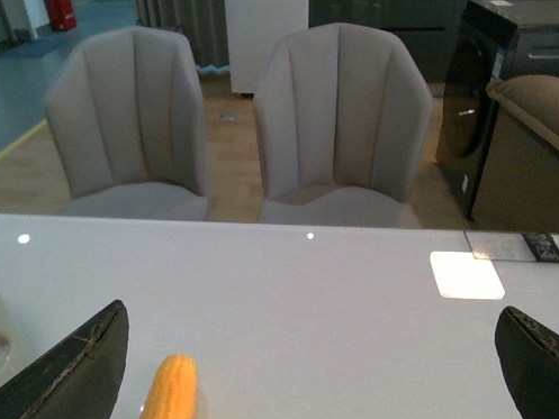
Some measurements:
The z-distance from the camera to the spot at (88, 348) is 8.0 centimeters.
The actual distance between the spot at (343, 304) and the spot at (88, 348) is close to 55.0 centimeters.
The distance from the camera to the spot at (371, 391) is 48.5 centimeters.
